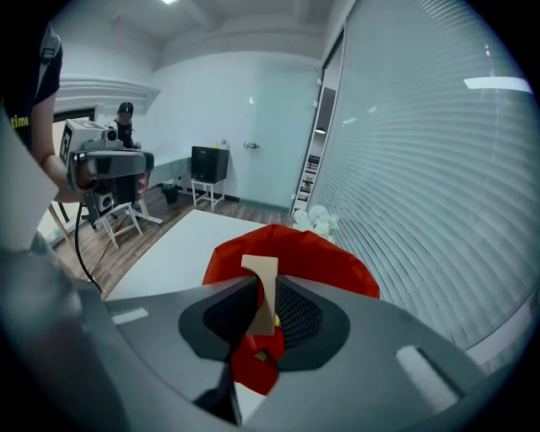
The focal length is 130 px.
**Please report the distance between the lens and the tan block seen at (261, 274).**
approx. 10.3 cm

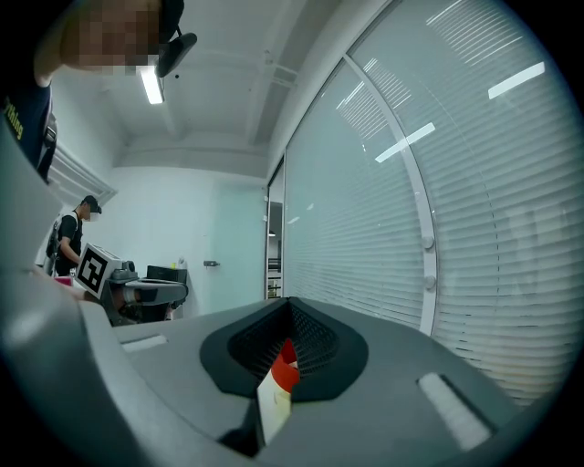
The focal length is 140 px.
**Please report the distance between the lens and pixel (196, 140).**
approx. 192.0 cm

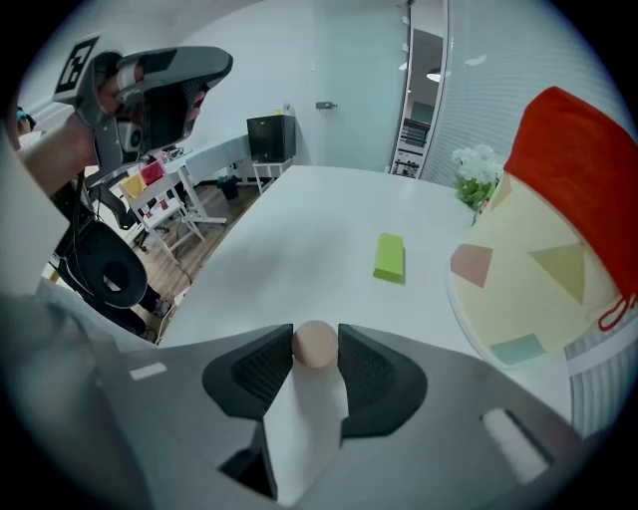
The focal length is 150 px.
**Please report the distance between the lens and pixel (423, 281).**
approx. 15.0 cm

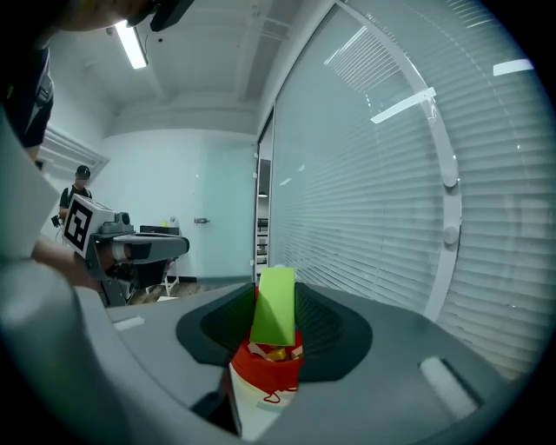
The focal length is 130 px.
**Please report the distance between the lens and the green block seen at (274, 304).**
approx. 10.0 cm

